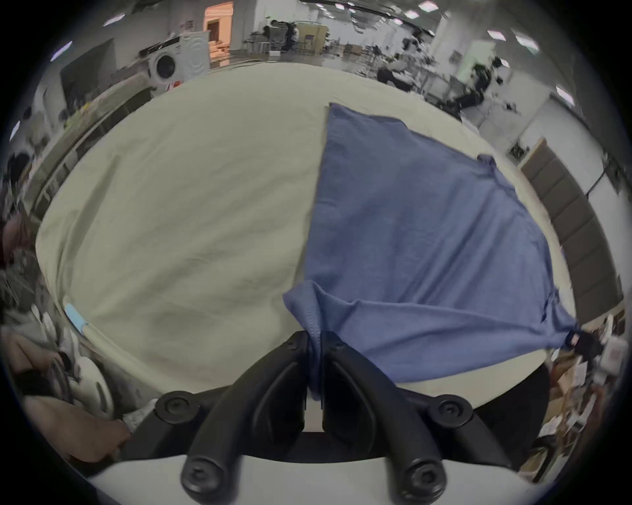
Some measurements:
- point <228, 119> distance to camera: 22.5 centimetres
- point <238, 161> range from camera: 17.8 centimetres
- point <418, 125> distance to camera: 35.1 centimetres
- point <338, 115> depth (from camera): 26.2 centimetres
